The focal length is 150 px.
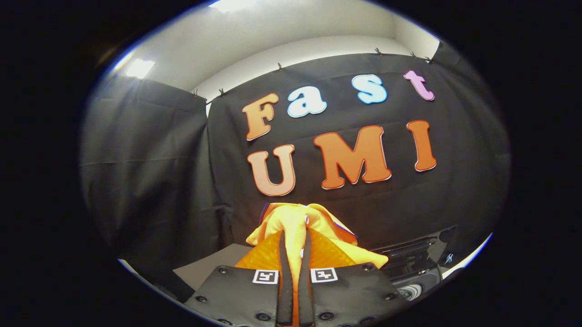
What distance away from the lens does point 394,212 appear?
618 millimetres

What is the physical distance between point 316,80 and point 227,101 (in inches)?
28.80

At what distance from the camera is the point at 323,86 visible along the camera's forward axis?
2.579 ft

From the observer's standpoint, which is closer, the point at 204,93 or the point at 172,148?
the point at 172,148

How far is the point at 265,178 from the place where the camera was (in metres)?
0.870

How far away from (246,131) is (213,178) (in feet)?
1.460

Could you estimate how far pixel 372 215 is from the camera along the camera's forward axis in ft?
2.174

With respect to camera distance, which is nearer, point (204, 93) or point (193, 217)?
point (193, 217)

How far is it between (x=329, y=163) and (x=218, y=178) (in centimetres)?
74.4

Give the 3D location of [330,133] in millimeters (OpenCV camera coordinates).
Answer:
(188, -198, 742)

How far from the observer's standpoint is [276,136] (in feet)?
2.802

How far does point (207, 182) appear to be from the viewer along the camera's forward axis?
0.860 meters

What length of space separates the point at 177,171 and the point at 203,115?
22.80 inches

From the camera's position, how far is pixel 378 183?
658mm

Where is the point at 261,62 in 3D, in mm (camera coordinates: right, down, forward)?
(-517, -1800, 1627)

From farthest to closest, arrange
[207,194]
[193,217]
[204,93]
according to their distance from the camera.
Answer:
[204,93], [207,194], [193,217]

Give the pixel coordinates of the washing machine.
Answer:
(411,261)

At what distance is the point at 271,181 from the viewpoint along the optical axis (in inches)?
33.83
